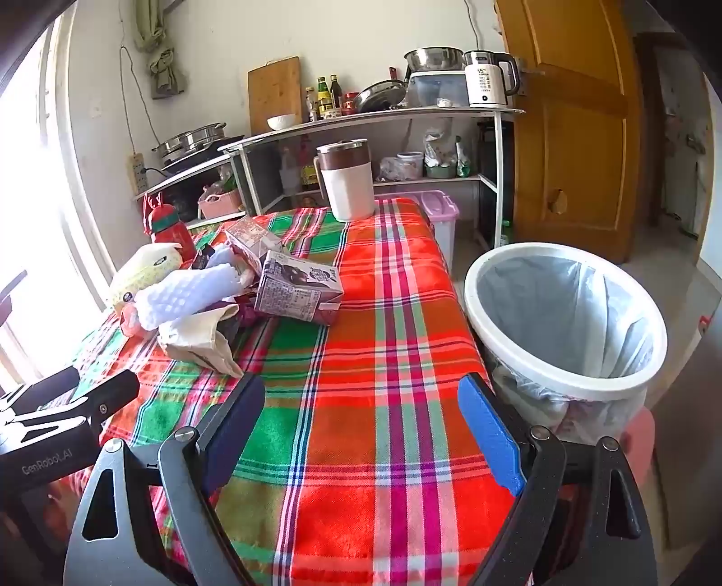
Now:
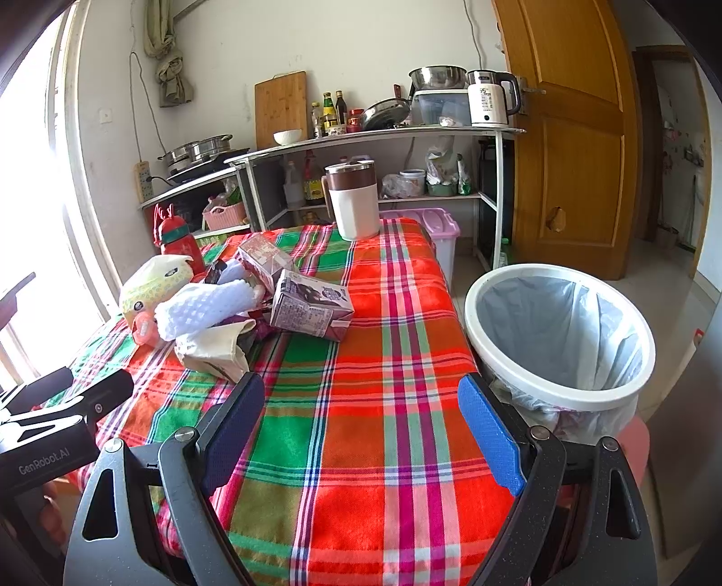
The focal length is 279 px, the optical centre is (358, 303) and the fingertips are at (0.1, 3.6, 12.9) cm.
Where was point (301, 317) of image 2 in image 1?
[286, 300]
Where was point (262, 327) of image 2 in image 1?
[249, 313]
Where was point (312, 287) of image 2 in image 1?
[298, 268]
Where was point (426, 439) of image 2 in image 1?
[421, 433]
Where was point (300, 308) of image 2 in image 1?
[285, 290]
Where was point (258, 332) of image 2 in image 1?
[244, 318]
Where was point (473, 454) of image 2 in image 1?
[473, 451]
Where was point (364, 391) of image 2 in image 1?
[354, 379]
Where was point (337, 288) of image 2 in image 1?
[326, 269]
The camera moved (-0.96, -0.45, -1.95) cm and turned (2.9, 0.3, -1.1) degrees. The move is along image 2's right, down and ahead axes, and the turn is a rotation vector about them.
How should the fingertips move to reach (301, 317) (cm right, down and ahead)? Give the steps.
In image 1: (286, 300)
Lens distortion: small
With the camera's turn undone = (286, 300) rotated by (-2.9, -0.3, 1.1) degrees = (284, 313)
Disparity in x = 284 - 301 = -17 px
Pixels from centre = 284 - 358 = -74 px
Depth = (focal length × move right - pixels from centre × move ahead) / disparity = (279 × (-0.96) - (-74) × (-1.95)) / (-17) = (-267.84 - 144.3) / (-17) = -412.14 / (-17) = 24.2 cm
Right of the camera ≈ -5.1 cm
Down from the camera ≈ 1.2 cm
From the fingertips = (right, down, depth) - fingertips = (-5.1, 1.2, 24.2) - (0.1, 3.6, 12.9) = (-5.2, -2.4, 11.3) cm
Between the fingers? no
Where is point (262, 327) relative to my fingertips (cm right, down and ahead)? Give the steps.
In image 1: (249, 313)
Lens distortion: too large to triangulate
Depth ≈ 27.6 cm
Right of the camera ≈ -10.0 cm
Down from the camera ≈ 2.5 cm
From the fingertips = (right, down, depth) - fingertips = (-10.0, 2.5, 27.6) - (0.1, 3.6, 12.9) = (-10.1, -1.1, 14.7) cm
Between the fingers? no
